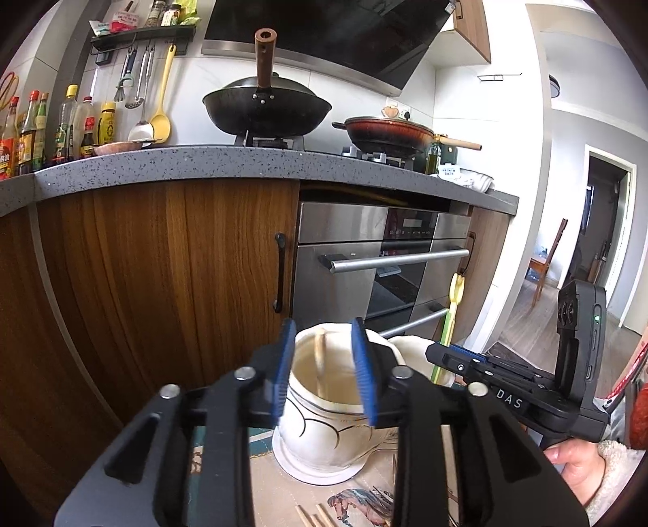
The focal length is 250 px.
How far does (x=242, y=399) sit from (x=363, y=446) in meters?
0.12

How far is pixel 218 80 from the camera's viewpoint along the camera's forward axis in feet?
2.15

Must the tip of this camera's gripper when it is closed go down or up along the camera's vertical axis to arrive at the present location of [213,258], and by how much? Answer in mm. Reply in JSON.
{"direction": "up", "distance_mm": 47}

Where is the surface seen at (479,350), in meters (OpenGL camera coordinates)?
(0.843, -0.450, -1.078)

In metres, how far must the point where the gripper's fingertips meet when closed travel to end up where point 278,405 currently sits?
0.06

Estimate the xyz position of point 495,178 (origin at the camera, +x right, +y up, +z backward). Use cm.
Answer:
(83.1, 41.5, -92.0)

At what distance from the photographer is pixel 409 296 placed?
66.9 cm

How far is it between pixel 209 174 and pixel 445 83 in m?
1.45

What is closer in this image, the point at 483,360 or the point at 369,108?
the point at 483,360

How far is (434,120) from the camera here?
3.789 feet

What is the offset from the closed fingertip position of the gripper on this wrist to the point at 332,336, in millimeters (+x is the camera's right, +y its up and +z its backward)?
(9, -20, -56)

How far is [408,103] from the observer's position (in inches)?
41.16

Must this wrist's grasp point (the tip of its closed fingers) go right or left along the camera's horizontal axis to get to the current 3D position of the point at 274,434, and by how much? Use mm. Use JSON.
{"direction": "left", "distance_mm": 47}

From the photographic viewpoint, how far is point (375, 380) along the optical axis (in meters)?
0.08

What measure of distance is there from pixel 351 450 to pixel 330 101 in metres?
1.10

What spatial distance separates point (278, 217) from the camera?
1.311 ft

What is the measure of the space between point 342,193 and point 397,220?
0.15 metres

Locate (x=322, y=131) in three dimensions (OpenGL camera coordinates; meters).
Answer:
(0.005, 0.552, -0.926)

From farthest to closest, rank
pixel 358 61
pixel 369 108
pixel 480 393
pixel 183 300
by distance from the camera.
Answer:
pixel 369 108 > pixel 358 61 > pixel 183 300 > pixel 480 393

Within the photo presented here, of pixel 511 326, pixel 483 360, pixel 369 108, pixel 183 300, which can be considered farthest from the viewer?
pixel 511 326

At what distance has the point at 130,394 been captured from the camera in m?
0.37

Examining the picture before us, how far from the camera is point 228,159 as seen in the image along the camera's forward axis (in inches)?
11.79

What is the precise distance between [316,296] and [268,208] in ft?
0.68

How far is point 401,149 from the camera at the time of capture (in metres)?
0.73

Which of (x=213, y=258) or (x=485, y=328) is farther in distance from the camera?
(x=485, y=328)

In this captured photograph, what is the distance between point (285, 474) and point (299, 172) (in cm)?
39.0

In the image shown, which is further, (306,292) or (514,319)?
(514,319)
